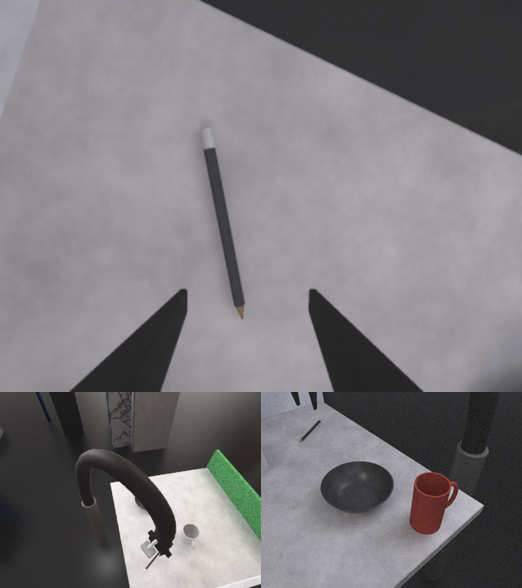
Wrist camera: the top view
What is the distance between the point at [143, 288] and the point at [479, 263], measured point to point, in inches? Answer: Just about 10.4 inches.
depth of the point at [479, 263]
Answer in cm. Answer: 23.9 centimeters or so.
